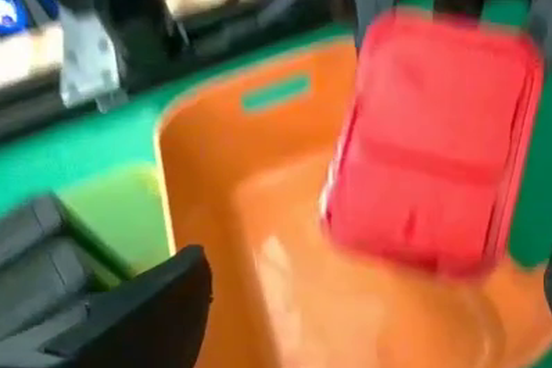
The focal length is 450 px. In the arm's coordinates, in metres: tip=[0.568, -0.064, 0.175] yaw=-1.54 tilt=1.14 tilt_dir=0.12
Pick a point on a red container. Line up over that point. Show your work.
Red container: pixel (420, 193)
Going straight down, the gripper lands at: (378, 269)
Offset right in the picture ≈ 0.012 m
Offset up in the picture ≈ 0.013 m
Picture right, in the arm's axes = (cos(yaw), sin(yaw)) = (cos(-1.54), sin(-1.54)) = (0.031, -1.000)
Picture up, in the arm's axes = (-sin(yaw), cos(yaw)) = (1.000, 0.031)
Move = offset right * picture right + offset up * picture up = 0.012 * (0.031, -1.000) + 0.013 * (1.000, 0.031) = (0.013, -0.012) m
Target = tip + move = (0.568, -0.064) + (0.013, -0.012) = (0.581, -0.076) m
Distance to move = sqrt(0.013^2 + (-0.012)^2) = 0.018 m
Lined up before moving (within 0.02 m)? 0.018 < 0.02, so yes
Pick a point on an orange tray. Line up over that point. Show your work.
Orange tray: pixel (352, 345)
Going straight down, the gripper lands at: (378, 269)
Offset right in the picture ≈ -0.031 m
Offset up in the picture ≈ 0.048 m (as if seen from straight overhead; perspective puts the point's pixel below the landing spot)
Picture right, in the arm's axes = (cos(yaw), sin(yaw)) = (cos(-1.54), sin(-1.54)) = (0.031, -1.000)
Picture up, in the arm's axes = (-sin(yaw), cos(yaw)) = (1.000, 0.031)
Move = offset right * picture right + offset up * picture up = -0.031 * (0.031, -1.000) + 0.048 * (1.000, 0.031) = (0.047, 0.032) m
Target = tip + move = (0.568, -0.064) + (0.047, 0.032) = (0.615, -0.032) m
Distance to move = sqrt(0.047^2 + 0.032^2) = 0.057 m
Lined up before moving (within 0.02 m)? 0.057 >= 0.02, so no
